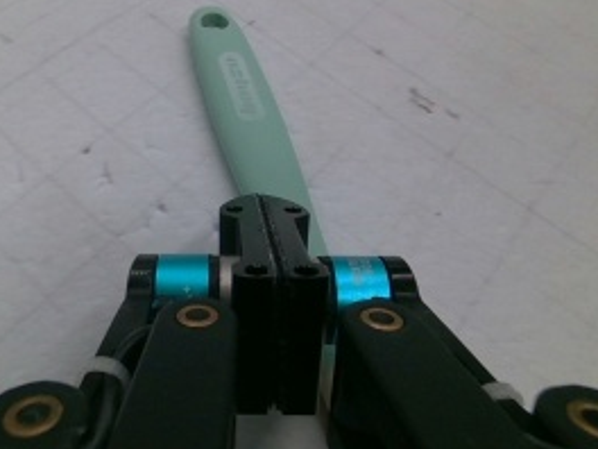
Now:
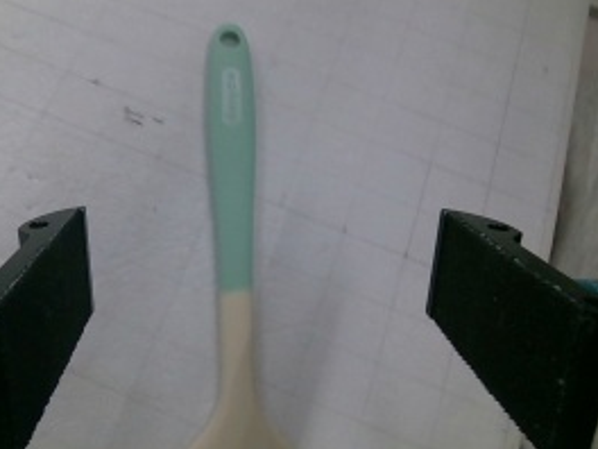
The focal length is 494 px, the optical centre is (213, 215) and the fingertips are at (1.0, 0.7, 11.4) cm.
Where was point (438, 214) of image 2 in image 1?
out of view
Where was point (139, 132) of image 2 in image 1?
[426, 119]
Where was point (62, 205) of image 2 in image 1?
[318, 169]
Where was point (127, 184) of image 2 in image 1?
[406, 173]
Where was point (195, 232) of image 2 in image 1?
[488, 261]
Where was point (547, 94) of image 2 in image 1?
out of view
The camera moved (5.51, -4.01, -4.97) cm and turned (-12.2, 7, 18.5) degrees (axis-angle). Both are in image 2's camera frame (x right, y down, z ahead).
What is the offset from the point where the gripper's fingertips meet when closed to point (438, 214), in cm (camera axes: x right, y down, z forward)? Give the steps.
Same point in image 1: out of view, so can't triangulate
Depth ≈ 18.2 cm
Right of the camera = (x - centre x) · depth / focal length = (438 - 213) · 18.2 / 494 = 8.3 cm
Down from the camera = (y - centre y) · depth / focal length = (214 - 215) · 18.2 / 494 = 0.0 cm
From the fingertips = (right, down, depth) - fingertips = (8.3, 0.0, 18.2) - (1.0, 0.7, 11.4) = (7.3, -0.7, 6.8) cm
Is that point where the fingertips would close? no
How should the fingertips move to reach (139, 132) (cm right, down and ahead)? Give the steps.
Same point in image 1: (426, 119)
Lens distortion: small
With the camera's turn undone = (426, 119) rotated by (12.2, -7, -18.5) degrees = (313, -46)
Disparity in y = -46 - 132 = -178 px
Pixels from centre = -46 - 215 = -261 px
Depth = (focal length · move down - pixels from centre · move ahead) / disparity = (494 · (-4.01) - (-261) · (-4.97)) / (-178) = (-1980.94 - 1297.17) / (-178) = -3278.11 / (-178) = 18.4 cm
Right of the camera = (x - centre x) · depth / focal length = (139 - 213) · 18.4 / 494 = -2.8 cm
Down from the camera = (y - centre y) · depth / focal length = (132 - 215) · 18.4 / 494 = -3.1 cm
From the fingertips = (right, down, depth) - fingertips = (-2.8, -3.1, 18.4) - (1.0, 0.7, 11.4) = (-3.8, -3.8, 7.0) cm
Is that point where the fingertips would close? no
